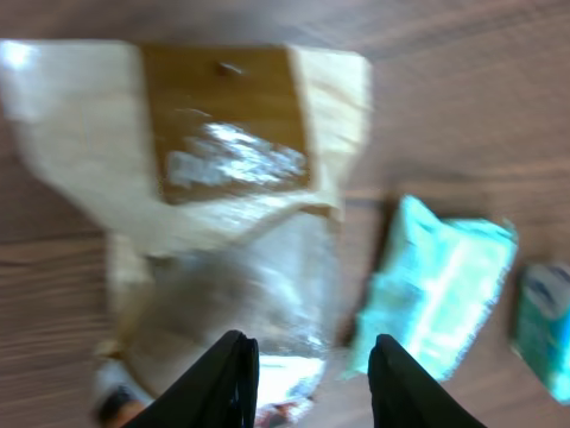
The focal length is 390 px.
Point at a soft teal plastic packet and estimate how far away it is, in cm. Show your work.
Position in the image: (448, 257)
Endpoints: (372, 279), (483, 321)
Span in pixels = √((483 − 372)² + (321 − 279)²) = 119 px
Real span ≈ 7.0 cm
Depth = focal length × real span ÷ span in pixels = 390 × 7.0 ÷ 119 = 22.9 cm
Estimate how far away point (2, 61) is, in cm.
17.4
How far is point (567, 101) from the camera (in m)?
0.23
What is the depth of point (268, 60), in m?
0.19
